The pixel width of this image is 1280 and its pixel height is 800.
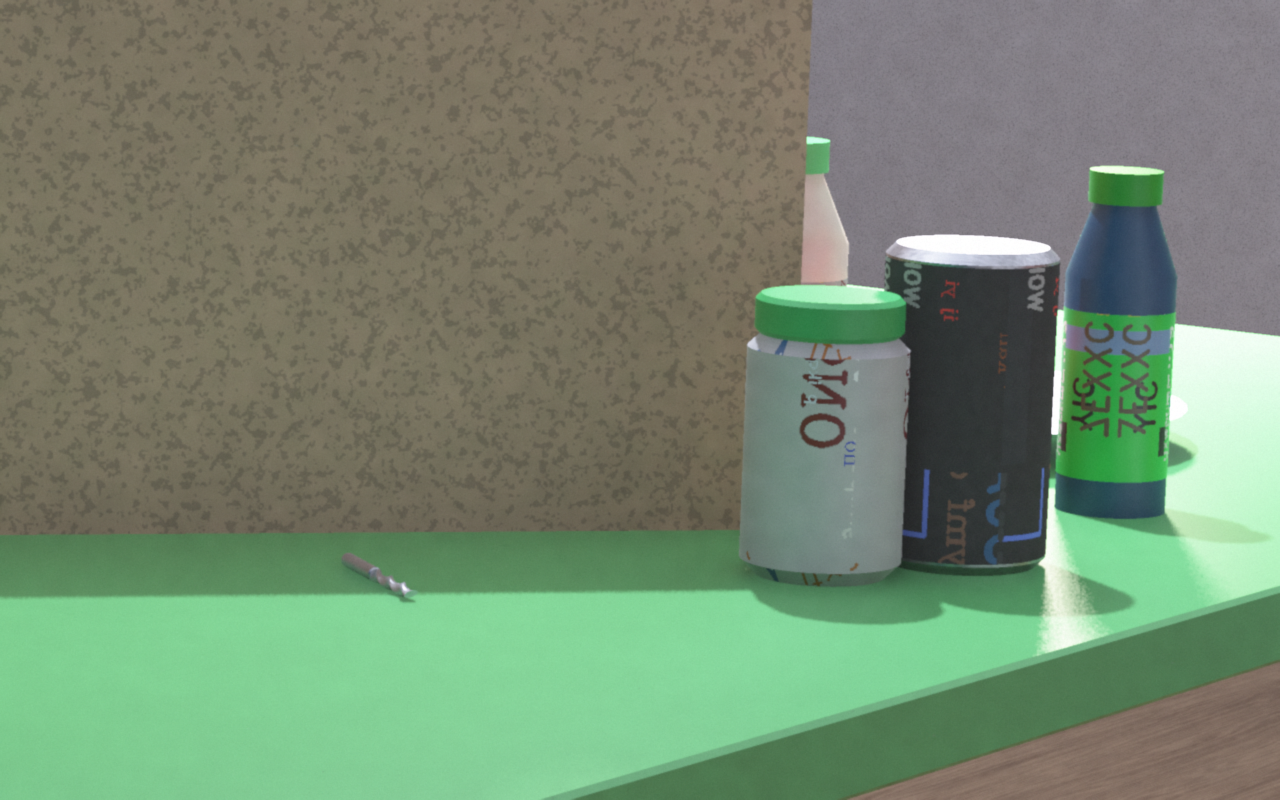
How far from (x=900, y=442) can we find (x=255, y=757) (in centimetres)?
38.5

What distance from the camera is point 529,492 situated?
5.873 feet

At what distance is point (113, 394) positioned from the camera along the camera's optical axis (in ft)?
5.732

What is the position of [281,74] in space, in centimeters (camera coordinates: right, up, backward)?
(-13.6, 12.3, -174.3)

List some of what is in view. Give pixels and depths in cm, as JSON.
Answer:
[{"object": "jar", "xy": [825, 436], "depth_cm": 168.6}, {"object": "can", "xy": [977, 400], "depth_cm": 171.8}]

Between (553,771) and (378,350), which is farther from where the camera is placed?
(378,350)

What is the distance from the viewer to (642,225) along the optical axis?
178.4 cm

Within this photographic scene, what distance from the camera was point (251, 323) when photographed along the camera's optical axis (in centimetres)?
175.5

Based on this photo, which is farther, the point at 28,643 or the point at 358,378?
the point at 358,378

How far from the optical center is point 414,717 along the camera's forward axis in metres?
1.459

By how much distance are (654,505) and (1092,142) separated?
15.228ft

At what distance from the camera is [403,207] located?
176.1 centimetres

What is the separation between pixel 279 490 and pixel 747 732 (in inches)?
14.33

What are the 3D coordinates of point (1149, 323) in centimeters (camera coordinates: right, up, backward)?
(20.6, 3.1, -185.8)

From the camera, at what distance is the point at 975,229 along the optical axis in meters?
6.590

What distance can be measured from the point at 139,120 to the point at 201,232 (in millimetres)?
49

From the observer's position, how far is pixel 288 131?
1747mm

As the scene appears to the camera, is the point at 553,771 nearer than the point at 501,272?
Yes
